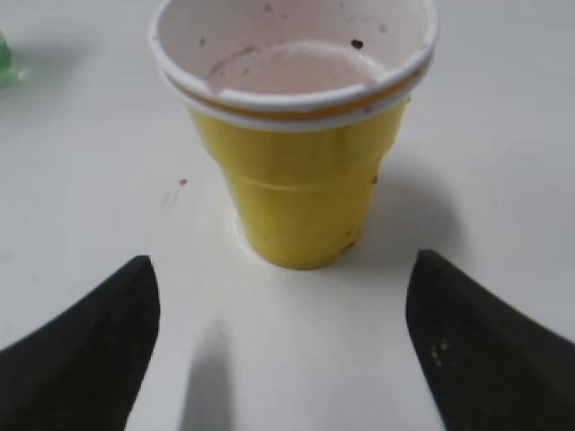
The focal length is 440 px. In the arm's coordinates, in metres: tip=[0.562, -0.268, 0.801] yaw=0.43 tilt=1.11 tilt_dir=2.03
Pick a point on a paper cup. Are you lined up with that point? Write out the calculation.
Paper cup: pixel (295, 134)
Going straight down, the gripper lands at: (290, 336)
Offset right in the picture ≈ 0.005 m
Offset up in the picture ≈ 0.016 m
Picture right, in the arm's axes = (cos(yaw), sin(yaw)) = (cos(0.43), sin(0.43)) = (0.909, 0.417)
Picture up, in the arm's axes = (-sin(yaw), cos(yaw)) = (-0.417, 0.909)
Move = offset right * picture right + offset up * picture up = 0.005 * (0.909, 0.417) + 0.016 * (-0.417, 0.909) = (-0.002, 0.017) m
New position = tip + move = (0.562, -0.268) + (-0.002, 0.017) = (0.560, -0.251) m
Distance to move = sqrt((-0.002)^2 + 0.017^2) = 0.017 m
Lined up (within 0.02 m)? 0.017 < 0.02, so yes
